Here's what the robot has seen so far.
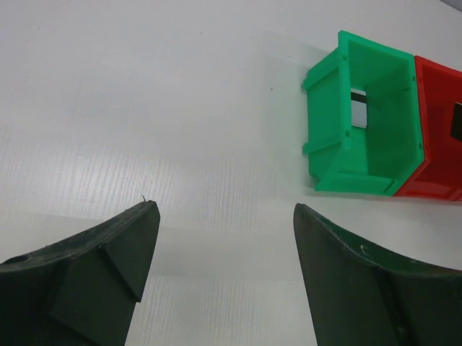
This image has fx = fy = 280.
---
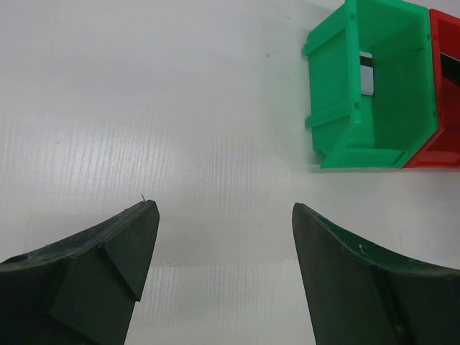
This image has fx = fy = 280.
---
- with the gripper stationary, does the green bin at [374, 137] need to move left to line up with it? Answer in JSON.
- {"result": true}
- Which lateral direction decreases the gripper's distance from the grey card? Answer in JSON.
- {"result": "right"}
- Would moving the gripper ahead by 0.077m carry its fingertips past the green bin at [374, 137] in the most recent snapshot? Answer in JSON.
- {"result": false}
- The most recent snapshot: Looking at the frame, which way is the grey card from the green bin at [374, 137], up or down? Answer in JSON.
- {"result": "up"}
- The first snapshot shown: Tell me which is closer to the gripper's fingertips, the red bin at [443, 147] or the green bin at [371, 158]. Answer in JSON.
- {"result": "green bin"}
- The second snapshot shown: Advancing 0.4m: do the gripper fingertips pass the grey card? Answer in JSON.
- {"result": true}
